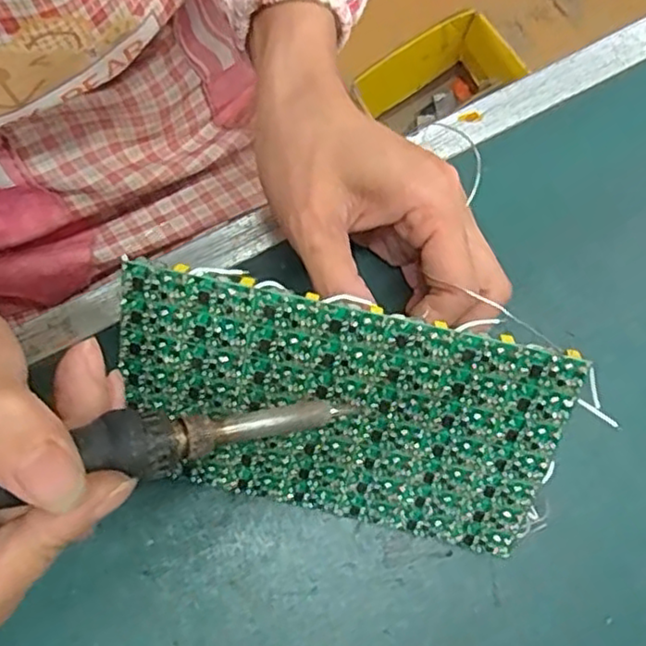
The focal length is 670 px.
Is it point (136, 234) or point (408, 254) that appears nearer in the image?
point (408, 254)

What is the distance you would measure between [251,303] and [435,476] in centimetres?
10.0

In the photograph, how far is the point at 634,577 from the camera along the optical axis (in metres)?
0.29

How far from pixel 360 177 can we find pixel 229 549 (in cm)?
16.5

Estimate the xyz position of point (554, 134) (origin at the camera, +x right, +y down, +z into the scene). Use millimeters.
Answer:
(112, -91, 325)

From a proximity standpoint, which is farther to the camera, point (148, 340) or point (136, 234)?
point (136, 234)

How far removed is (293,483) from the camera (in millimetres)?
278

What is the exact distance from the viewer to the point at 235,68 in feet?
1.33

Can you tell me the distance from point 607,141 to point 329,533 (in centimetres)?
22.7

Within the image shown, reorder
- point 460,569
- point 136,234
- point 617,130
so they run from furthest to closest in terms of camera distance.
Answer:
1. point 136,234
2. point 617,130
3. point 460,569

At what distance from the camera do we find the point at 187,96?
39.3 cm

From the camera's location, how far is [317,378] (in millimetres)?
250

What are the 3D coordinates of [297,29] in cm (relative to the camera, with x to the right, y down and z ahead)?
(-1.0, -12.0, 27.3)

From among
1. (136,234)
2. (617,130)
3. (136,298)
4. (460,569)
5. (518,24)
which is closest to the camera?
(136,298)

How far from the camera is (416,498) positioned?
0.27m

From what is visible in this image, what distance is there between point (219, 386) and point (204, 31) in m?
0.24

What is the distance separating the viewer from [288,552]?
288 millimetres

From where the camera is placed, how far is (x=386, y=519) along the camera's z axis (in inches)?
11.02

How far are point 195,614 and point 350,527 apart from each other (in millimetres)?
74

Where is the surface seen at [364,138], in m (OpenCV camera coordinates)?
(0.015, -0.069, 0.252)

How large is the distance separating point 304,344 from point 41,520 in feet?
0.35

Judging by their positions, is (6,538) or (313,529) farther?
(313,529)

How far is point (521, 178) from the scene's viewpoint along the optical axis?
0.32 m
